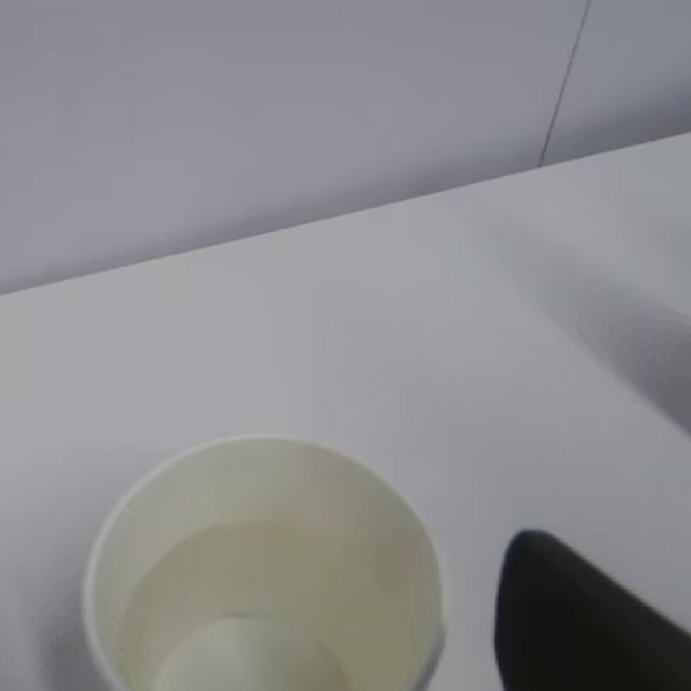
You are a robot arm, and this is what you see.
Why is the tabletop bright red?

It isn't red; it's white or light grey.

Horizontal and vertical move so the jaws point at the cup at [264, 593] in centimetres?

right by 0.5, down by 6.9

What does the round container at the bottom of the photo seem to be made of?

It seems to be made of paper.

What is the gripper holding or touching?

Nothing that can be seen.

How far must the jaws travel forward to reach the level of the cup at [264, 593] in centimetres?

8.1

